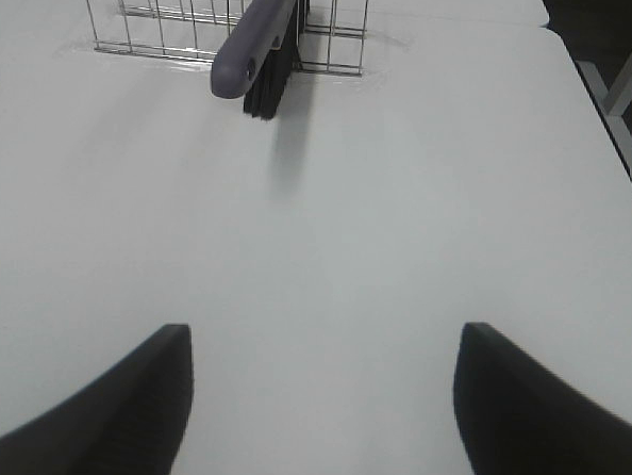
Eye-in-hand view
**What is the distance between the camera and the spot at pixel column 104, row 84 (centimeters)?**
55.2 cm

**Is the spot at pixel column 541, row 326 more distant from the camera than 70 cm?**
Nope

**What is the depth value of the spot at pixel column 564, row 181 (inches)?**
19.9 in

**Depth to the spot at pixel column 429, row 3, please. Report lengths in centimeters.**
69.7 cm

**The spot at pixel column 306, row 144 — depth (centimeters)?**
51.5 cm

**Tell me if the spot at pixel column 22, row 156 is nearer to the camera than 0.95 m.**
Yep

